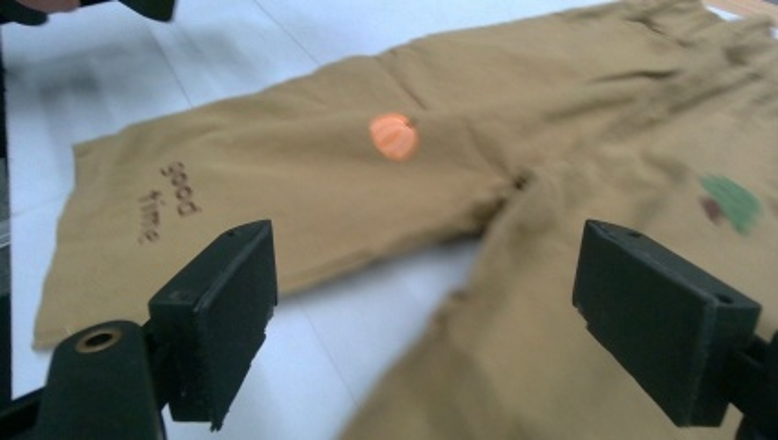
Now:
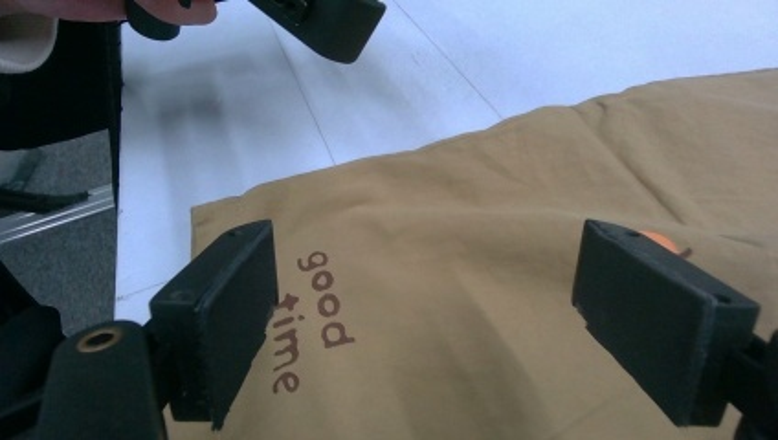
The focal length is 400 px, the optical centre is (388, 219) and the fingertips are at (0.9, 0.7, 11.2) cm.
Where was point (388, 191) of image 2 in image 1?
[231, 121]
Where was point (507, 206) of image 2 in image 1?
[316, 119]
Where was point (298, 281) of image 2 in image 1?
[159, 181]
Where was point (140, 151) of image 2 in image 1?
[25, 118]
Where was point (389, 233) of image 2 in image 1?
[229, 144]
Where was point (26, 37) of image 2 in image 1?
out of view
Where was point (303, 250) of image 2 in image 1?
[164, 162]
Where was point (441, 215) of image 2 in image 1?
[269, 130]
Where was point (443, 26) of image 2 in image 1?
[286, 12]
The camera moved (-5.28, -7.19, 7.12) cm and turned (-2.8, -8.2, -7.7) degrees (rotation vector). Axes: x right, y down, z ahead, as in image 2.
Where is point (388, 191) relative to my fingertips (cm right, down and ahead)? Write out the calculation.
Same point in image 1: (231, 121)
Lens distortion: small
With the camera's turn undone = (231, 121) rotated by (2.8, 8.2, 7.7) degrees = (307, 89)
Parallax in y = 89 - 191 = -102 px
Pixels from centre = 89 - 219 = -130 px
Depth = (focal length * move down - pixels from centre * move ahead) / parallax = (400 * (-7.19) - (-130) * 7.12) / (-102) = (-2876 - (-925.6)) / (-102) = -1950.4 / (-102) = 19.1 cm
Right of the camera = (x - centre x) * depth / focal length = (388 - 388) * 19.1 / 400 = 0.0 cm
Down from the camera = (y - centre y) * depth / focal length = (191 - 219) * 19.1 / 400 = -1.3 cm
From the fingertips = (right, down, depth) - fingertips = (0.0, -1.3, 19.1) - (0.9, 0.7, 11.2) = (-0.9, -2.0, 7.9) cm
Between the fingers? no
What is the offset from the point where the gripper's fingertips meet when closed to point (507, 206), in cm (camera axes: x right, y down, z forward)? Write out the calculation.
Same point in image 1: (316, 119)
Lens distortion: small
With the camera's turn undone = (316, 119) rotated by (2.8, 8.2, 7.7) degrees = (389, 94)
Parallax in x = 389 - 507 = -118 px
Pixels from centre = 389 - 388 = 1 px
Depth = (focal length * move right - pixels from centre * move ahead) / parallax = (400 * (-5.28) - 1 * 7.12) / (-118) = (-2112 - 7.12) / (-118) = -2119.12 / (-118) = 18.0 cm
Right of the camera = (x - centre x) * depth / focal length = (507 - 388) * 18.0 / 400 = 5.4 cm
Down from the camera = (y - centre y) * depth / focal length = (206 - 219) * 18.0 / 400 = -0.6 cm
From the fingertips = (right, down, depth) - fingertips = (5.4, -0.6, 18.0) - (0.9, 0.7, 11.2) = (4.5, -1.3, 6.8) cm
Between the fingers? no
